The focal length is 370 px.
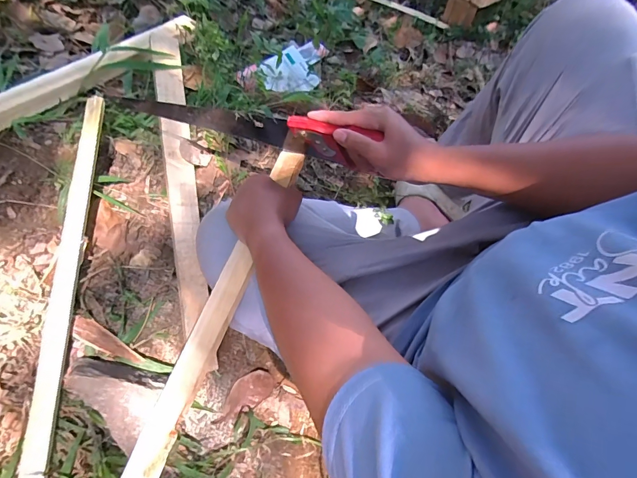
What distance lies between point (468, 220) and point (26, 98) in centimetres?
76.5

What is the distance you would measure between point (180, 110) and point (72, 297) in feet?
1.117

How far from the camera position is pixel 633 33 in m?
0.452

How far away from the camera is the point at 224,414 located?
655mm

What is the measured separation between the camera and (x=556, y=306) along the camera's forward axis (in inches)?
8.80

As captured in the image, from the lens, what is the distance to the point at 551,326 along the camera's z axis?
0.211 meters

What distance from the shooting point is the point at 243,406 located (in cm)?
66.3

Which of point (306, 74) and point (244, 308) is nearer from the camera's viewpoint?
point (244, 308)

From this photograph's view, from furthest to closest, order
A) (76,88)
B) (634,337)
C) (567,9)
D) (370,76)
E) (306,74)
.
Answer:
(370,76) > (306,74) > (76,88) > (567,9) > (634,337)

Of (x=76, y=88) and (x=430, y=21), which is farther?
(x=430, y=21)

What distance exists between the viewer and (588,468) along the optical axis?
138 millimetres

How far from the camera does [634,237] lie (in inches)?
10.11

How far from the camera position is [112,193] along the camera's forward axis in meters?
0.666

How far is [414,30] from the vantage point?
1.352 m

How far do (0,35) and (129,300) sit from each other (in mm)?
633

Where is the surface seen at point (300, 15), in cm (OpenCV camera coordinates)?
(-5.9, -74.9, 124.3)

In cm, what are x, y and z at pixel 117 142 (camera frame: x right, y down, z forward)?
(-36.6, -17.6, 67.5)

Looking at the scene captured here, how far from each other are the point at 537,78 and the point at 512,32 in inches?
47.44

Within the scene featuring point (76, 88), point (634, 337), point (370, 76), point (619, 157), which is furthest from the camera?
point (370, 76)

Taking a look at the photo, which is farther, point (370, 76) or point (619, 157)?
point (370, 76)

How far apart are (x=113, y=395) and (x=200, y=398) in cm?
14.6

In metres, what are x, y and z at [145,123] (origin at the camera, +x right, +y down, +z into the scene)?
(-0.342, -0.229, 0.732)

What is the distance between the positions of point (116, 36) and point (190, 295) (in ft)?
2.076
